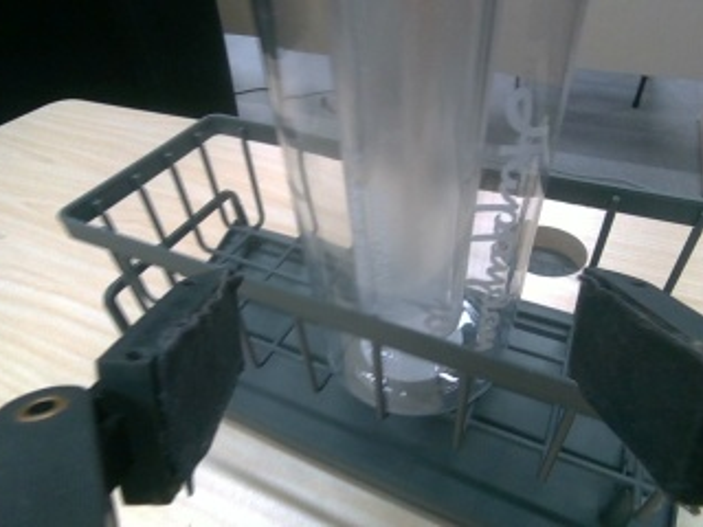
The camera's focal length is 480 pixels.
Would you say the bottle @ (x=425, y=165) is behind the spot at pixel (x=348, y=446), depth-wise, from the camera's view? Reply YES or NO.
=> NO
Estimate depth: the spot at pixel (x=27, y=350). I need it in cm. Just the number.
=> 26.8
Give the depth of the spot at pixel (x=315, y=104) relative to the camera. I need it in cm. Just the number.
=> 10.1
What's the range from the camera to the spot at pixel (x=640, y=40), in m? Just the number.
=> 1.251
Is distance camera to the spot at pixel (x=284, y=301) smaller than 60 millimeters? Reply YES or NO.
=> NO
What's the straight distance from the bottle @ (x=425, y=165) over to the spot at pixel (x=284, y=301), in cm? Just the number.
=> 6.3
